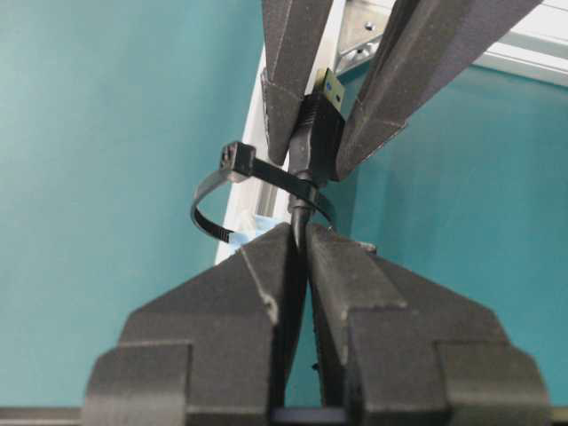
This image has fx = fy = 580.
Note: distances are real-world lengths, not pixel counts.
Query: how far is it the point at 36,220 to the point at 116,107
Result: 0.057 m
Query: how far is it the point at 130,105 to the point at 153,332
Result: 0.178 m
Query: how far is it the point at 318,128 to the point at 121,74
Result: 0.131 m
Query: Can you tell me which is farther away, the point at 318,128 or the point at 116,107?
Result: the point at 116,107
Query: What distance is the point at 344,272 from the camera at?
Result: 0.111 m
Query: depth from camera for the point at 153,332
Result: 0.083 m
